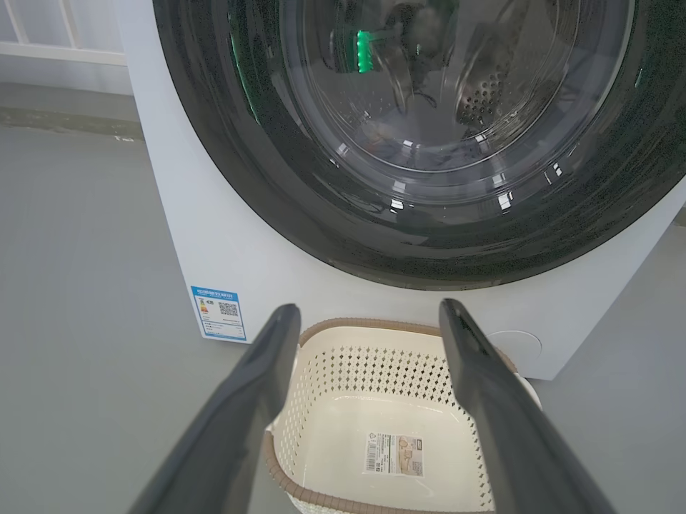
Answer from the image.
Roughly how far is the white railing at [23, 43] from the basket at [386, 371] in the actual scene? Approximately 133.9 centimetres
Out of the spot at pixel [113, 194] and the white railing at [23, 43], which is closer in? The spot at pixel [113, 194]
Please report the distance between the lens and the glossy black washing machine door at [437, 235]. Approximately 37.2 centimetres
